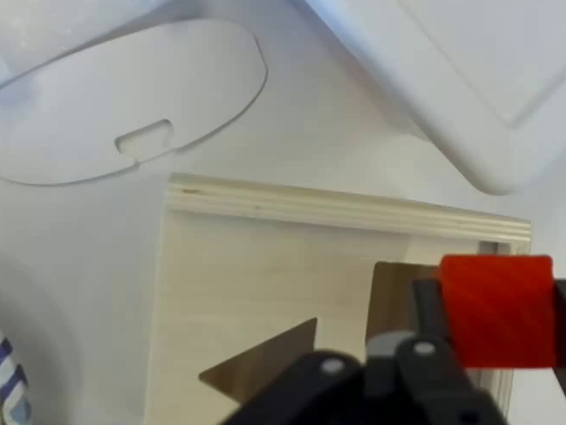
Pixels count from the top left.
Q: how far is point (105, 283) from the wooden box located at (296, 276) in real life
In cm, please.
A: 16 cm
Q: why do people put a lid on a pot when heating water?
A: The lid traps heat and steam, so the water boils faster and uses less energy.
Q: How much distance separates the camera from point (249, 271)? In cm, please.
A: 23 cm
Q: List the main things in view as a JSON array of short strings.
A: ["red block", "wooden box with cutout holes", "black gripper", "flat white rounded panel with a notch", "white plastic object with a rounded corner", "blue and white striped object"]
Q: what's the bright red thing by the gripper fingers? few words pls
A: a red block
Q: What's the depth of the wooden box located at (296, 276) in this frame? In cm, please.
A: 23 cm
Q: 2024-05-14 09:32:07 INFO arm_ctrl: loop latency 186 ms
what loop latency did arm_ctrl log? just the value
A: 186 ms
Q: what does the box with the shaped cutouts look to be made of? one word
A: Wood
